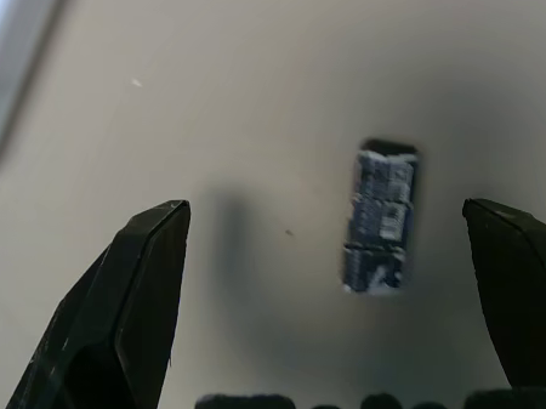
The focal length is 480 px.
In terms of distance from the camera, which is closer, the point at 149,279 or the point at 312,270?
the point at 149,279

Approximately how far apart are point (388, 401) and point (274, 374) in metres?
0.091

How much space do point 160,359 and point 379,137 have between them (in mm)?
91

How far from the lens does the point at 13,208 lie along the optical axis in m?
0.150

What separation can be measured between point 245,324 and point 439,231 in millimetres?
67

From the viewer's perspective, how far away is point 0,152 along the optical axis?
148mm

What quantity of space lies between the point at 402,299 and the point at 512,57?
0.273 ft

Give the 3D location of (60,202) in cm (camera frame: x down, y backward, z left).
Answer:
(-0.1, -15.0, 6.6)

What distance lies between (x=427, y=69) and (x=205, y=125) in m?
0.071

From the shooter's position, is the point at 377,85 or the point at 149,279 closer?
the point at 149,279

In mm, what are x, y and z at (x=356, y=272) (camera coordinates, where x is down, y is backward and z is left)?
(20, -138, -24)

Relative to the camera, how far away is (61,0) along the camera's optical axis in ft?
0.481

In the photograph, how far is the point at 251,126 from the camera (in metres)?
0.148

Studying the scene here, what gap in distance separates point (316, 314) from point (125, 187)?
0.071 meters

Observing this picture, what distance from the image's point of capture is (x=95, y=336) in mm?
75

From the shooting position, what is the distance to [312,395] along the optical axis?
0.492 feet

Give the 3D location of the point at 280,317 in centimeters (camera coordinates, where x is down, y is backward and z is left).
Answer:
(3.5, -15.0, -0.3)

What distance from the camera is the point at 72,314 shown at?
81 millimetres

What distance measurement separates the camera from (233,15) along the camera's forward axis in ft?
0.482

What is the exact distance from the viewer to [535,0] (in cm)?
14.4
